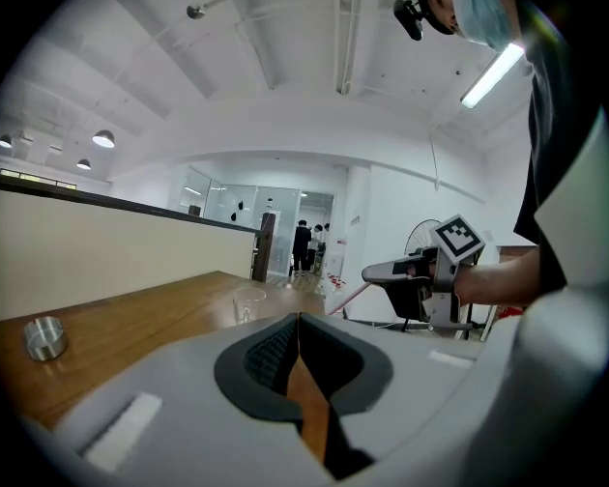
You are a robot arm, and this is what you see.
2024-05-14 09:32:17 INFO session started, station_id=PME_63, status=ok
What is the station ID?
The station ID is PME_63.
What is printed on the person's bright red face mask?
The mask is light blue, not red.
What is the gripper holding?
Nothing
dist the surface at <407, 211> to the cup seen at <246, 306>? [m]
2.07
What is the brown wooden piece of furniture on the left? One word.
Table
